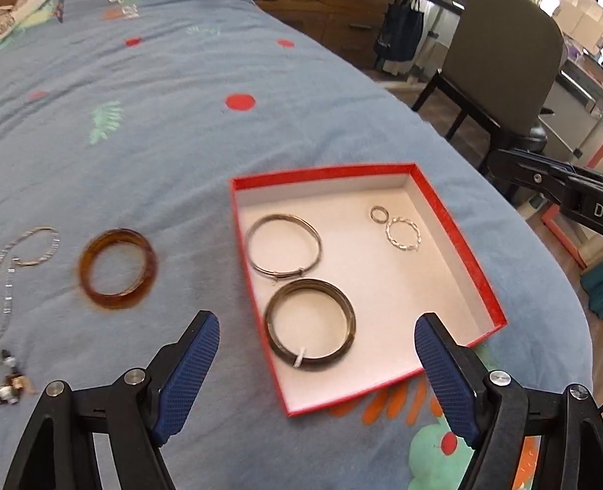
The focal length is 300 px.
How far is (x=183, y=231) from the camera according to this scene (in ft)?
0.874

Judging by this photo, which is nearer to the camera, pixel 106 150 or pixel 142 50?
pixel 106 150

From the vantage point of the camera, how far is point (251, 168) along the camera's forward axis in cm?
32.3

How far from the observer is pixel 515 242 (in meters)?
0.342

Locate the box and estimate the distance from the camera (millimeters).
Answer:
(453, 239), 279 millimeters

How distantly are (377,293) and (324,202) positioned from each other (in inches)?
4.33

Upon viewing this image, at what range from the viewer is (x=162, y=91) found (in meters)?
0.390

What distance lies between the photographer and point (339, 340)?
0.779ft

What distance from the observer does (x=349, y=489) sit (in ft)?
0.565

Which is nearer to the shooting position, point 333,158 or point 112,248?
point 112,248

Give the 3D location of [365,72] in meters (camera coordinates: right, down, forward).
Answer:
(0.401, -1.097, 1.674)

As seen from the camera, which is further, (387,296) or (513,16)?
(513,16)

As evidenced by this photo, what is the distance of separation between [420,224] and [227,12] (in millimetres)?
840

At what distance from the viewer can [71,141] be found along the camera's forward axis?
11.88 inches

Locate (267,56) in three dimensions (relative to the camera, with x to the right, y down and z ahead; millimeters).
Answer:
(-72, -372, 515)

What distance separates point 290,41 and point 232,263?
0.605 meters

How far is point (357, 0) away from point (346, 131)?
1.453 metres

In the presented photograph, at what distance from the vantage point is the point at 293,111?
40.2 cm
